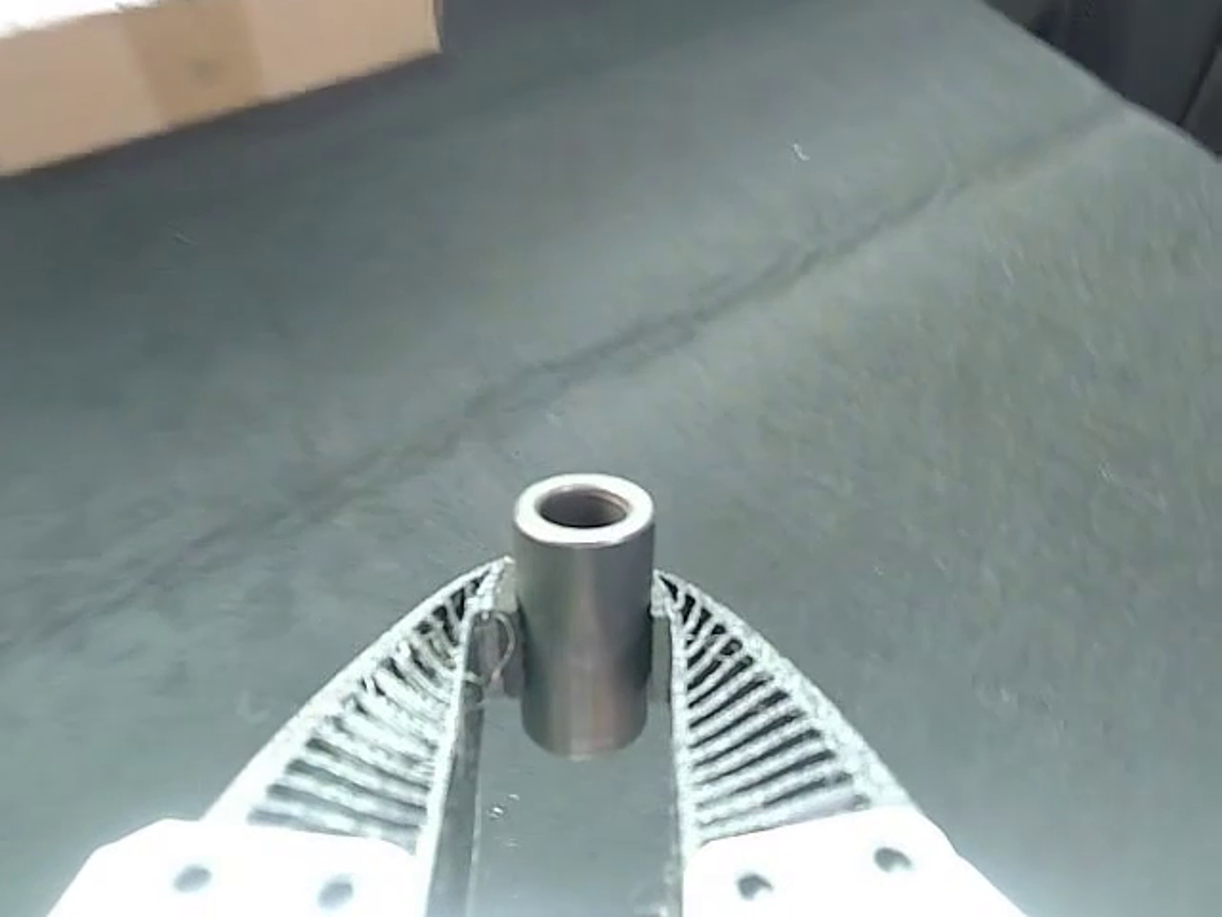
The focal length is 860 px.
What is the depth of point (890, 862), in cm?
7.5
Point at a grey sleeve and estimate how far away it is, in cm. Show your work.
Location: (583, 633)
Edges: (585, 474), (585, 757)
Size in the image = 757 - 474 = 283 px
True size ≈ 4.1 cm
Distance from the camera = focal length × true size / size in the image = 860 × 4.1 / 283 = 12.5 cm
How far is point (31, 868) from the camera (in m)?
0.215
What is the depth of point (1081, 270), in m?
0.368
